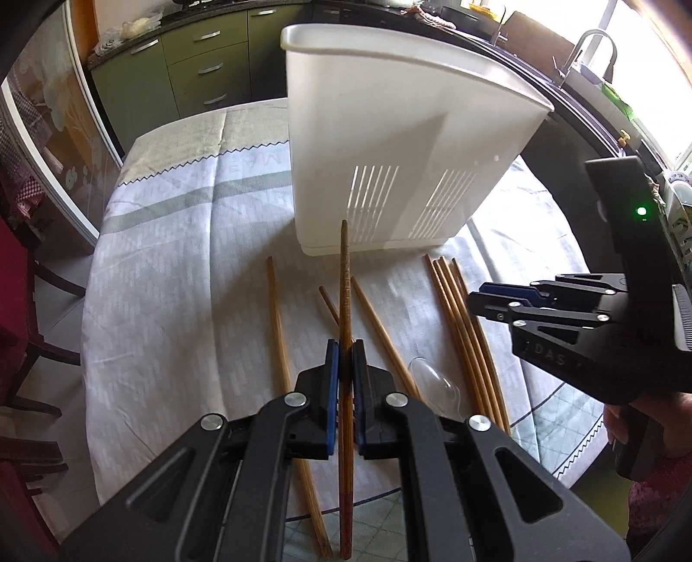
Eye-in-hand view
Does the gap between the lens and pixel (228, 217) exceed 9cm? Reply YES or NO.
YES

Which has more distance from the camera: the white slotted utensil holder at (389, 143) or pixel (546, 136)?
pixel (546, 136)

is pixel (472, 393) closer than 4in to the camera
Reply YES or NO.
NO

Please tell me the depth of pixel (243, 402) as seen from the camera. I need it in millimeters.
163mm

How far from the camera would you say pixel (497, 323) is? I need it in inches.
8.3in

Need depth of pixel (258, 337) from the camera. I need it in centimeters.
18.3cm

